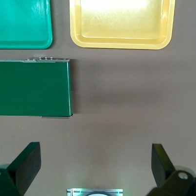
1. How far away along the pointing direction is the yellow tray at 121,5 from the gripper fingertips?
It's 363 millimeters.
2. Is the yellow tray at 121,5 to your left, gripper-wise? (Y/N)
N.
